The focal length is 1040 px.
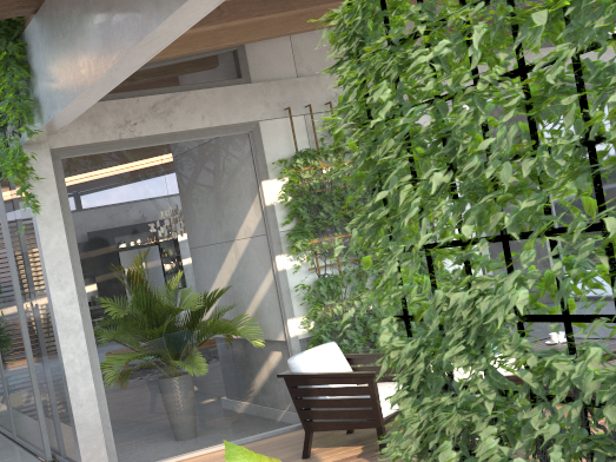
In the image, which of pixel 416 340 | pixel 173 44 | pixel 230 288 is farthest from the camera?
pixel 230 288

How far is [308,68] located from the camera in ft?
30.2

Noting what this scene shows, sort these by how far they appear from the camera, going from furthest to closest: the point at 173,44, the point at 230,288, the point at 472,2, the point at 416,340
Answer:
the point at 230,288 > the point at 173,44 > the point at 416,340 > the point at 472,2

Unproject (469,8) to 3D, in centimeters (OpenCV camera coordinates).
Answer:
(43, -59, 282)

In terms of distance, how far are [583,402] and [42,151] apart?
20.3 ft

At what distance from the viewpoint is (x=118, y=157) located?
844 cm

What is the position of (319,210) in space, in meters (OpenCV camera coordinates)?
(0.10, -0.17, 8.86)

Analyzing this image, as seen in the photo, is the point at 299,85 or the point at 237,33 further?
the point at 299,85

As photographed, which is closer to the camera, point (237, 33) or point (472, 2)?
point (472, 2)

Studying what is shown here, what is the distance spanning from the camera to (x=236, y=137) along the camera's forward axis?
350 inches

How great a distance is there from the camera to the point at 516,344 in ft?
9.38

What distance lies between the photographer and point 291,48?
9.16m

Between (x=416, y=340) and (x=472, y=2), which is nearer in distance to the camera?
(x=472, y=2)

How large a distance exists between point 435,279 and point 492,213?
428 millimetres

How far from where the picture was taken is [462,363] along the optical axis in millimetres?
2995

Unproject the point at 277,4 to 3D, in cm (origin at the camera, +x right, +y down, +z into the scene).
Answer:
(-22, -163, 756)

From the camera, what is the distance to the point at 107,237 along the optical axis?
8353mm

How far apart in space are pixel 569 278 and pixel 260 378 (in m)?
6.45

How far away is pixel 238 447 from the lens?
99cm

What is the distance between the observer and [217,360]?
8673 mm

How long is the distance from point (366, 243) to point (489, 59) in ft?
2.88

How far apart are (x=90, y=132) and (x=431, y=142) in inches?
222

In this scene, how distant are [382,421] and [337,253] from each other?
165 inches
